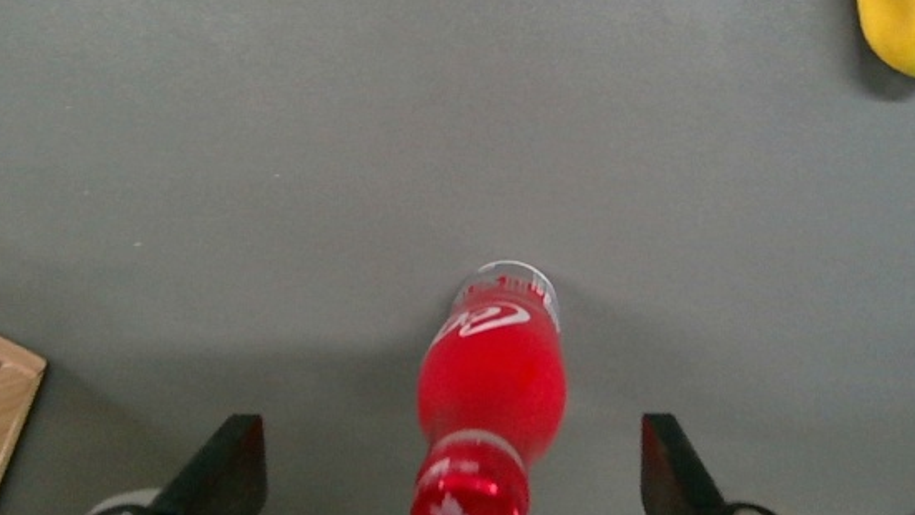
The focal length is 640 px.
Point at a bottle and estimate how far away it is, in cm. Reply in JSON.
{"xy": [490, 372], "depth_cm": 19.1}
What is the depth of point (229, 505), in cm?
12.1
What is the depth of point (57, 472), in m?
0.354
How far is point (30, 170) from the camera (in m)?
0.338
